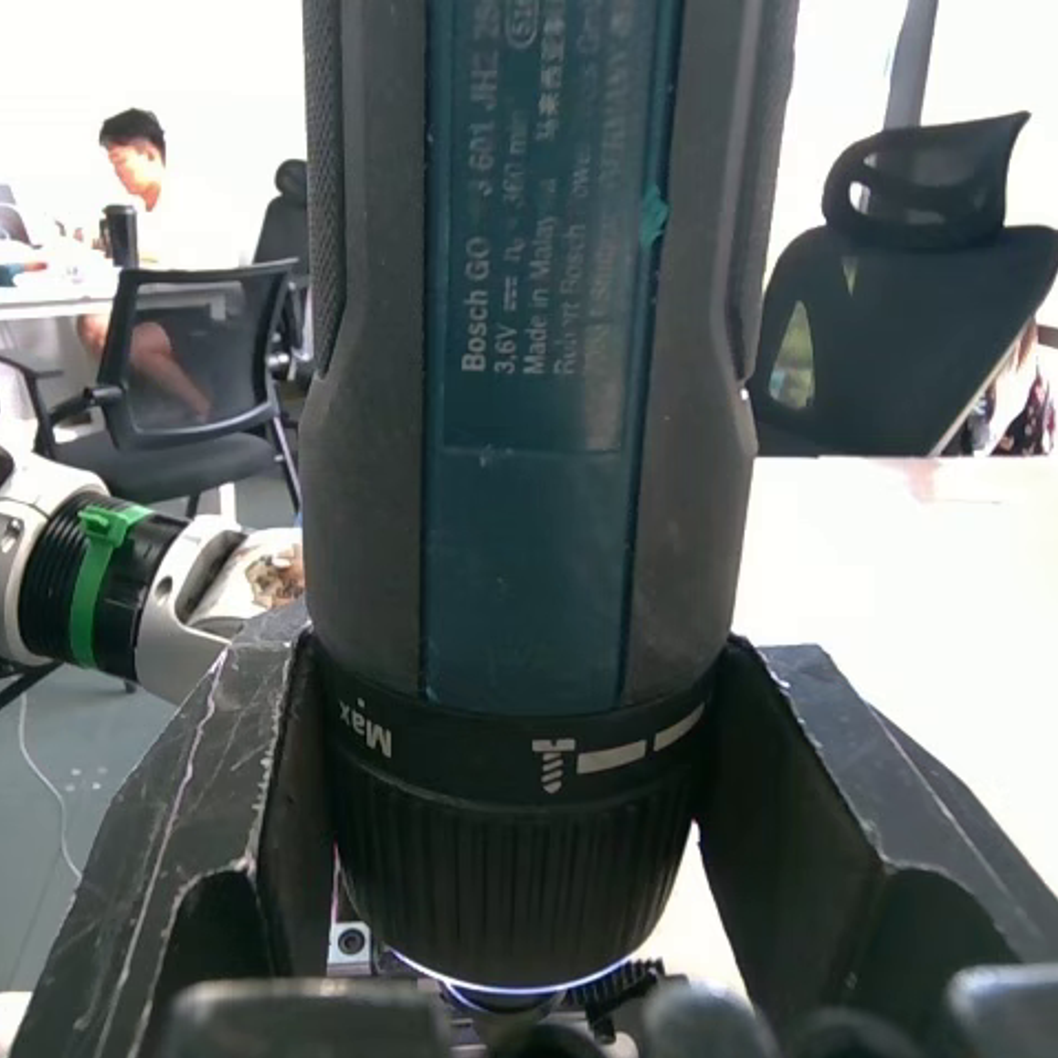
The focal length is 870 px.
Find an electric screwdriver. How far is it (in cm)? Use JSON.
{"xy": [544, 171], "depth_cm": 5.8}
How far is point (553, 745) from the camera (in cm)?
6.9
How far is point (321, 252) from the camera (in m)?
0.065
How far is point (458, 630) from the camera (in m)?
0.067
